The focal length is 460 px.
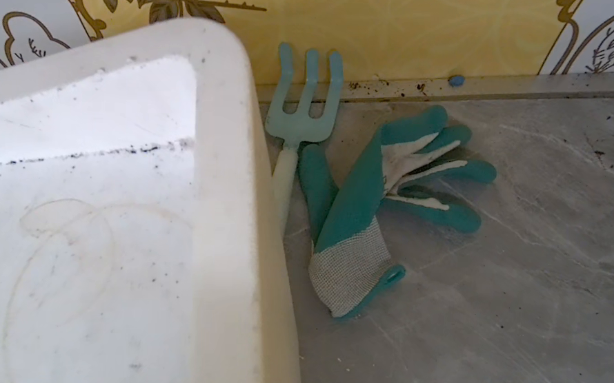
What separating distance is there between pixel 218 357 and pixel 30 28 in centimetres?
45.2

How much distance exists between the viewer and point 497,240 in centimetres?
40.0

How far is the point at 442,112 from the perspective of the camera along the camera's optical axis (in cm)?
41.2

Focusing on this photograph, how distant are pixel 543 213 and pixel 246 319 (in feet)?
1.212

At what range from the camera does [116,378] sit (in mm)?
120

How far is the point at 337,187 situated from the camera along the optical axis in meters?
0.414

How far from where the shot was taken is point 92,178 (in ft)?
0.502

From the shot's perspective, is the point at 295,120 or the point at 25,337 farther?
the point at 295,120

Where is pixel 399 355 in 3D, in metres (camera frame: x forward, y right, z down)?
(0.356, 0.065, 0.114)

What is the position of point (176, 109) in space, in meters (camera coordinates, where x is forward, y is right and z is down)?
(0.147, -0.043, -0.024)

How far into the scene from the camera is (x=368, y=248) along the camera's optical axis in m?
0.372

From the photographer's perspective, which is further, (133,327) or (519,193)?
(519,193)

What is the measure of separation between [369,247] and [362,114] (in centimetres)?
14.4

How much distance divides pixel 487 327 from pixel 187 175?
0.294m

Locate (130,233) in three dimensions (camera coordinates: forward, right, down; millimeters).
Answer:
(141, -56, 13)

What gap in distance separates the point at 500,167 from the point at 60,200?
1.220ft

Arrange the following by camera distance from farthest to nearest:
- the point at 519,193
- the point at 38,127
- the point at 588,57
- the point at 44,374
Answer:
the point at 588,57 → the point at 519,193 → the point at 38,127 → the point at 44,374

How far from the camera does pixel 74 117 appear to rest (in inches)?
5.85

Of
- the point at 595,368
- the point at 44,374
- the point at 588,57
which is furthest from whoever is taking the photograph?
the point at 588,57

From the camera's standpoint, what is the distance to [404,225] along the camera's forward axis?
0.403 meters

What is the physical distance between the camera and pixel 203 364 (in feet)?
0.310

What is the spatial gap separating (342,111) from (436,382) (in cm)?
24.0
